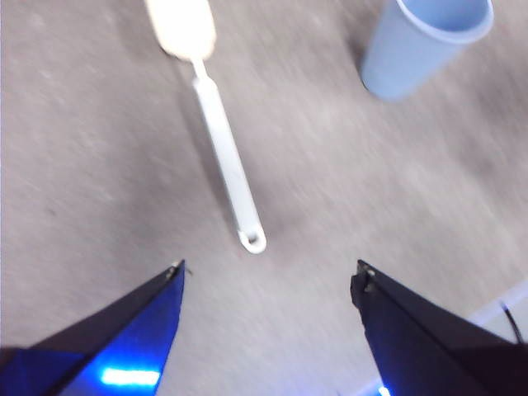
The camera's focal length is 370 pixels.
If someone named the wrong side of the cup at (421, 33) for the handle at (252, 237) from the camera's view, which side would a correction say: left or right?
Left.

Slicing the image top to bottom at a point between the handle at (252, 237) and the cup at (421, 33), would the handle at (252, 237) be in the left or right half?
Left.

